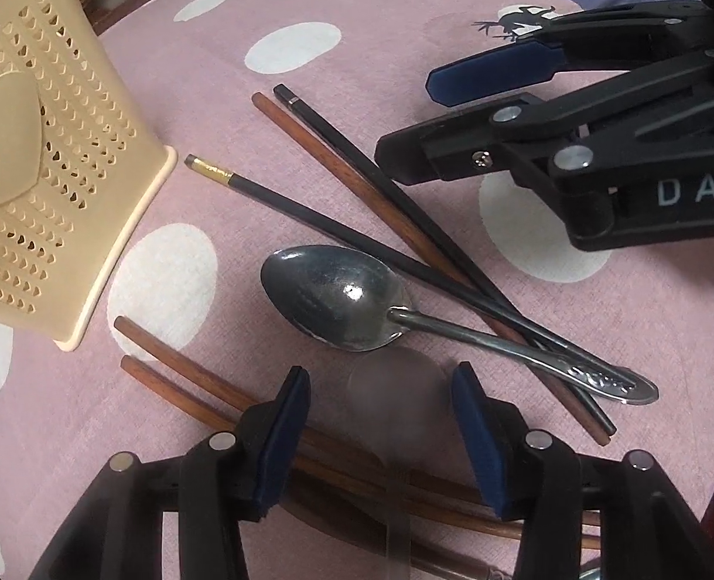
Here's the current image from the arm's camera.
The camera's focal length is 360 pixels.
Let me check the distance from the surface at <549, 398> to the surface at <404, 514>.
(A) 66 mm
(B) 123 mm
Answer:
(A) 66 mm
Where along the depth axis is the surface at <161, 87>, counting from the camera?
(A) 212 mm
(B) 369 mm
Answer:
(A) 212 mm
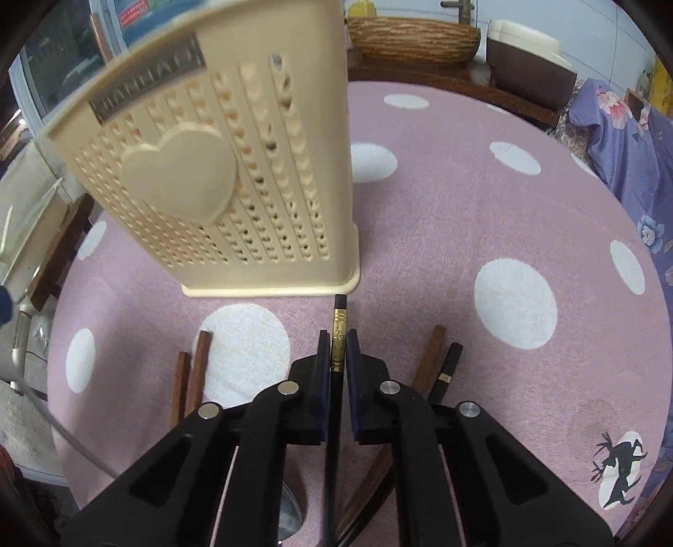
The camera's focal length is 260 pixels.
Let me check the distance from the surface at <467, 281> to the surface at <290, 216>.
(A) 70 mm
(B) 121 mm
Answer:
(B) 121 mm
Where along the depth axis is the surface at <500, 232>, counting from the camera?
(A) 369 mm
(B) 175 mm
(C) 83 mm
(D) 40 mm
Answer:
(B) 175 mm
